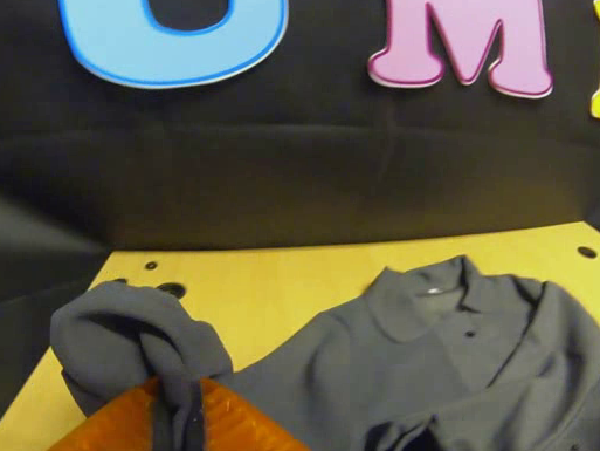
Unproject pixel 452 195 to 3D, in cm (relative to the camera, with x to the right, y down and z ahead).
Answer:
(28.5, -5.8, 65.0)

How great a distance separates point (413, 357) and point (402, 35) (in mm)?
471

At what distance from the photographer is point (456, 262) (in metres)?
0.62

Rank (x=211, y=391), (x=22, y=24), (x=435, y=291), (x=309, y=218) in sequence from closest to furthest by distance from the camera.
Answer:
(x=211, y=391) → (x=22, y=24) → (x=435, y=291) → (x=309, y=218)

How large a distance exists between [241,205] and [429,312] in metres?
0.35

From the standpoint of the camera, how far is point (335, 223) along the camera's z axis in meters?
0.66

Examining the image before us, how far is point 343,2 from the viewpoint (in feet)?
1.38

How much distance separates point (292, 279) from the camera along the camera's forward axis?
60.1 centimetres

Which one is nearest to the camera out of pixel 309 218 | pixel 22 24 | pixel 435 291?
pixel 22 24

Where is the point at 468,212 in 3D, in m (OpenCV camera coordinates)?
(0.337, -0.024, 0.686)

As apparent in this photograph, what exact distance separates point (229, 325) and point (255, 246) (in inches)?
8.59

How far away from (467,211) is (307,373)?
1.553ft

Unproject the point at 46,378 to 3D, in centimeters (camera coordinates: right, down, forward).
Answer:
(-29.2, 22.5, 34.7)

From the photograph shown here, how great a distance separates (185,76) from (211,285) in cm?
35.7

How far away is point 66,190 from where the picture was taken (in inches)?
20.18

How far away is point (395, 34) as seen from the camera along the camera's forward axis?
45.3 cm

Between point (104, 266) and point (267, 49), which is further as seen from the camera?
point (104, 266)

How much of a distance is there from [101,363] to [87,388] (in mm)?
15

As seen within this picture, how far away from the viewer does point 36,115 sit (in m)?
0.41

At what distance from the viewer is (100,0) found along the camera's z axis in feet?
1.13

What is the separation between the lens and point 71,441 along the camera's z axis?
0.253 feet

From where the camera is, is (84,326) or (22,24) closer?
(84,326)

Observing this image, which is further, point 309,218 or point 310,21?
point 309,218
